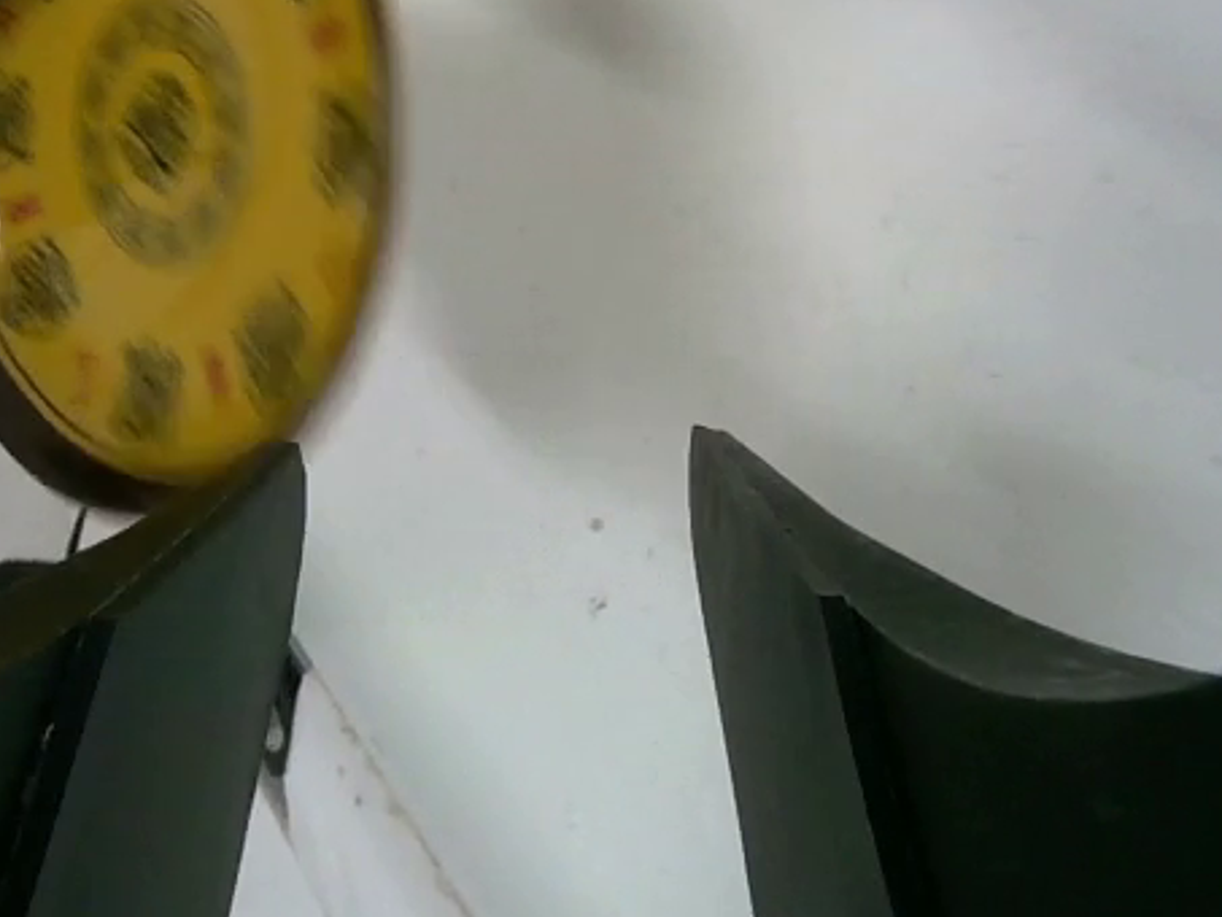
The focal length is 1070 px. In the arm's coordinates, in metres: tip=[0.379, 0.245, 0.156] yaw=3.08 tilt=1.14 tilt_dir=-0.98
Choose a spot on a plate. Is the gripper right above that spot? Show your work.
Plate: pixel (152, 111)
Spot straight below the gripper: (984, 381)
Gap right in the image: about -0.114 m
Gap up in the image: about 0.059 m
Image right, in the arm's axes = (cos(yaw), sin(yaw)) = (cos(3.08), sin(3.08)) = (-0.998, 0.062)
Image up, in the arm's axes = (-sin(yaw), cos(yaw)) = (-0.062, -0.998)
Move = gap right * image right + gap up * image up = -0.114 * (-0.998, 0.062) + 0.059 * (-0.062, -0.998) = (0.110, -0.066) m
Target = tip + move = (0.379, 0.245) + (0.110, -0.066) = (0.489, 0.179) m
Distance to move = sqrt(0.110^2 + (-0.066)^2) = 0.128 m
Lined up (within 0.02 m)? 0.128 >= 0.02, so no
